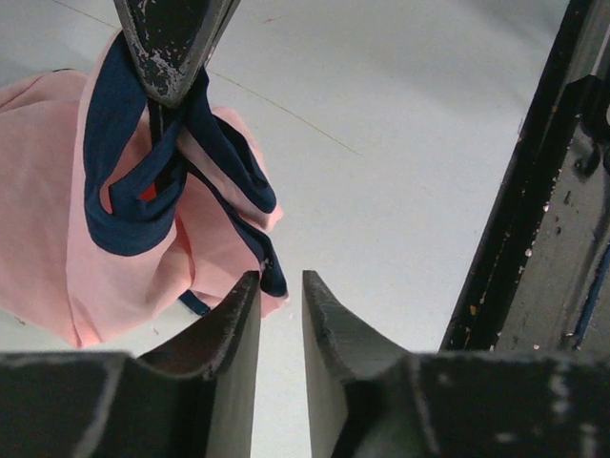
Operator: Find which of point <326, 150> and point <186, 362> lies farther from the camera. Answer in a sentence.
Robot: Point <326, 150> is farther.
Operator: For point <168, 343> and point <227, 34>, whose distance to the camera is larger? Answer in a sentence.
Robot: It's point <227, 34>.
Operator: distance camera point <448, 47>
Give it in mm. Tell me briefly.
Robot: Close to 258 millimeters.
Operator: How far away does point <521, 74> sit from the point where this was shot? Give it in mm. Answer in a sentence.
Robot: It's 274 millimeters away.
Operator: What's the camera's distance to point <467, 97>? Give it in mm. Tell me briefly.
Robot: 261 millimeters from the camera.
